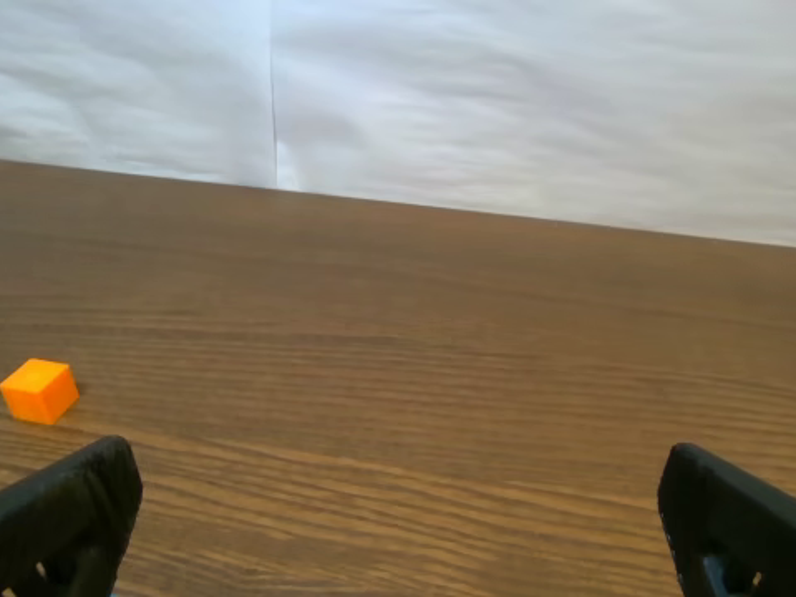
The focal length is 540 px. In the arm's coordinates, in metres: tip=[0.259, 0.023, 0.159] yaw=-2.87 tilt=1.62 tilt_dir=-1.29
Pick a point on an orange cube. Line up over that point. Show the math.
Orange cube: pixel (38, 393)
Where the gripper would land: below the picture
Gap right in the picture ≈ -0.209 m
Gap up in the picture ≈ 0.153 m
Picture right, in the arm's axes = (cos(yaw), sin(yaw)) = (cos(-2.87), sin(-2.87)) = (-0.963, -0.268)
Picture up, in the arm's axes = (-sin(yaw), cos(yaw)) = (0.268, -0.963)
Move = gap right × picture right + gap up × picture up = -0.209 × (-0.963, -0.268) + 0.153 × (0.268, -0.963) = (0.242, -0.091) m
New position = tip + move = (0.259, 0.023) + (0.242, -0.091) = (0.501, -0.068) m
Distance to move = √(0.242² + (-0.091)²) = 0.259 m
Already lined up (within 0.02 m)? 0.259 ≥ 0.02, so no
